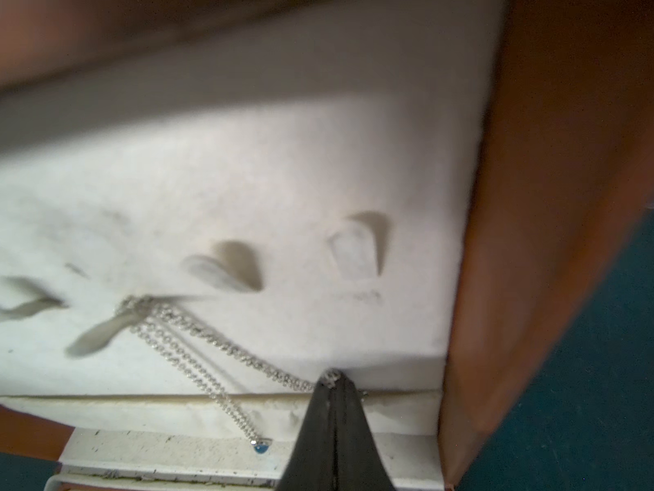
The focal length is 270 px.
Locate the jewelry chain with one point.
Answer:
(242, 352)

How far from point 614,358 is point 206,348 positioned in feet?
0.813

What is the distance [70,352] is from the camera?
0.097m

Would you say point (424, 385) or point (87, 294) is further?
point (424, 385)

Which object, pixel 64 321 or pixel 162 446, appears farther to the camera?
pixel 162 446

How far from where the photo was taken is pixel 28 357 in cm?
10.2

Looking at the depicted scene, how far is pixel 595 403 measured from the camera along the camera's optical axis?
0.566ft

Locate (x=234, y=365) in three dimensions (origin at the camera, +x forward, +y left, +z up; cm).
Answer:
(9.5, 3.1, -3.8)

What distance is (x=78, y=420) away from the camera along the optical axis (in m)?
0.160

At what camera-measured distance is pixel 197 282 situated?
0.066 meters

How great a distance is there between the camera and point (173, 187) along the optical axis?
5.0 cm

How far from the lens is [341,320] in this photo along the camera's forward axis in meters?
0.073

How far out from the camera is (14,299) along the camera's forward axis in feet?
0.249

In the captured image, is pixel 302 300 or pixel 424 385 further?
pixel 424 385

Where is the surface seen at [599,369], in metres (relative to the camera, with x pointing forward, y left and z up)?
(0.179, -0.178, -0.076)

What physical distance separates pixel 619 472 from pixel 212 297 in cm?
24.1

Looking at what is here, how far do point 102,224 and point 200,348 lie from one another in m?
0.048

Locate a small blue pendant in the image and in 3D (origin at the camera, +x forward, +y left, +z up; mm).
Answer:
(261, 446), at (140, 33, -93)
